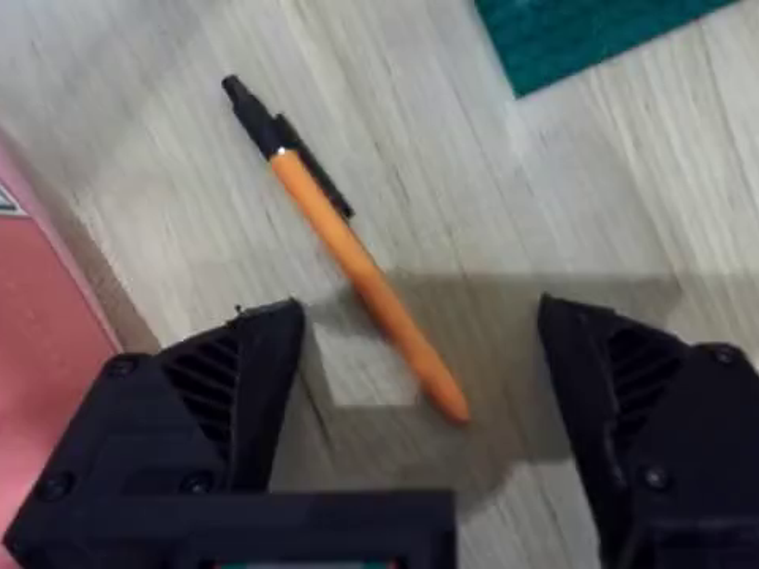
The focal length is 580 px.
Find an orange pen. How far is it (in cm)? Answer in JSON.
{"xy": [348, 252], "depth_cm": 20.3}
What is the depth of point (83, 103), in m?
0.214
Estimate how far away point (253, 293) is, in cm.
21.1
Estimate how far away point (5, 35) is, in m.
0.216
